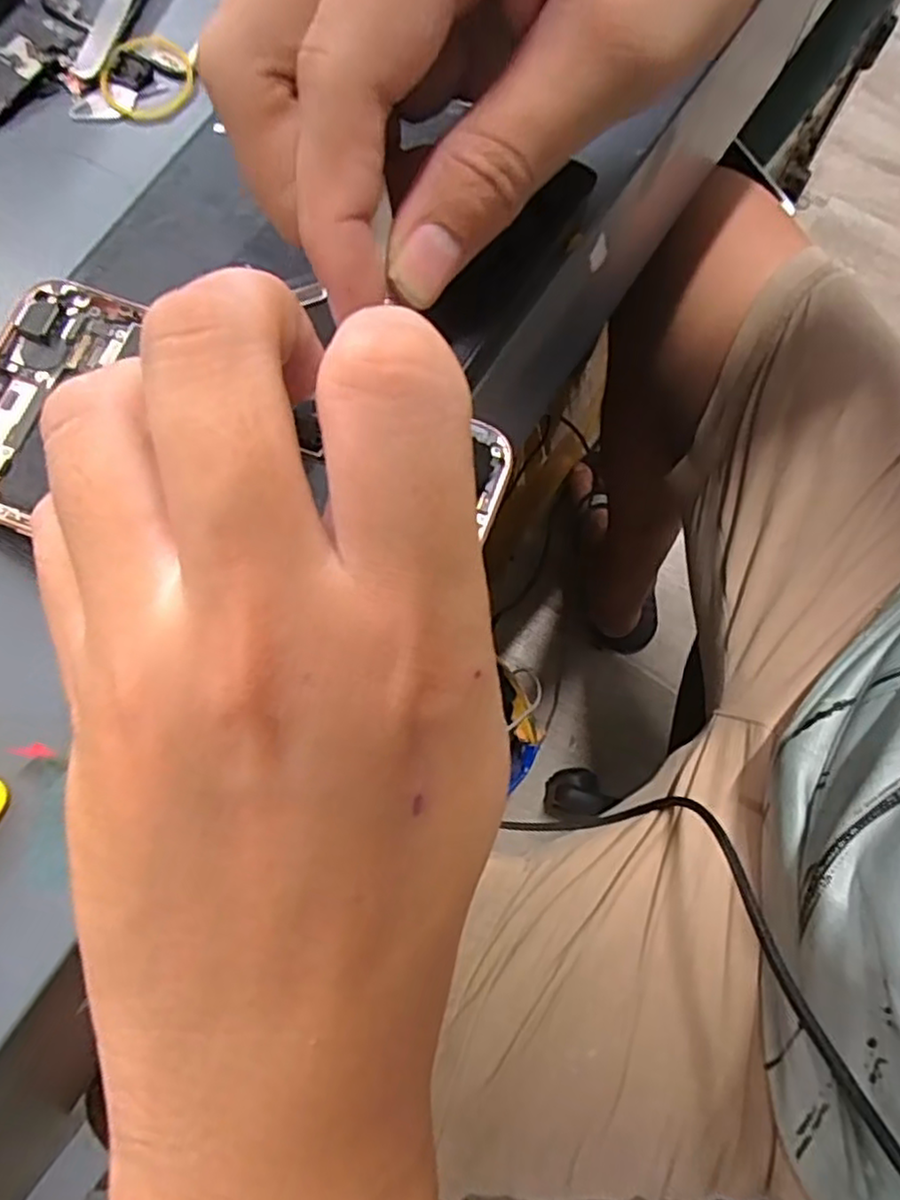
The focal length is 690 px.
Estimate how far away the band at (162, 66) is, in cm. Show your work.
Edges: (99, 79), (197, 79)
Real size ~ 3.3 cm
Apparent size = 197 - 99 = 98 px
Depth = focal length * real size / apparent size = 690 * 3.3 / 98 = 23.2 cm
